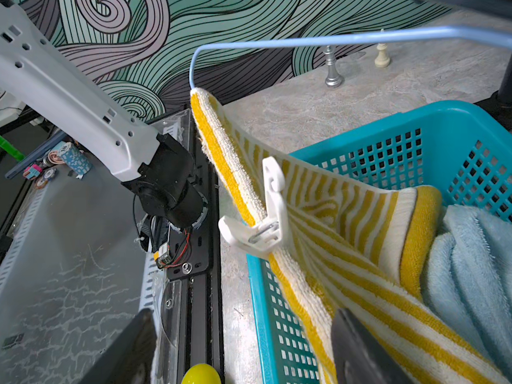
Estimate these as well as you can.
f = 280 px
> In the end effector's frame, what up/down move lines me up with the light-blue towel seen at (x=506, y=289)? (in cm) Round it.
7 down
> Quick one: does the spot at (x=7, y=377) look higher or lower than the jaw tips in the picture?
lower
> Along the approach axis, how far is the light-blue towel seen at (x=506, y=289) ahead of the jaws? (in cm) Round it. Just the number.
8
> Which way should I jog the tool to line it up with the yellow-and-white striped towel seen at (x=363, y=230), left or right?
right
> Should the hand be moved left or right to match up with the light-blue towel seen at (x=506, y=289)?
right
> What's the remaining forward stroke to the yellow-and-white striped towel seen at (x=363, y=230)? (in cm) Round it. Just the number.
16
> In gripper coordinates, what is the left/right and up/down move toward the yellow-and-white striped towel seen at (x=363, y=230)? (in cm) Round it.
13 right, 9 down
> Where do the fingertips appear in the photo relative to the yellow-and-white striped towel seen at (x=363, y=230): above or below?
below
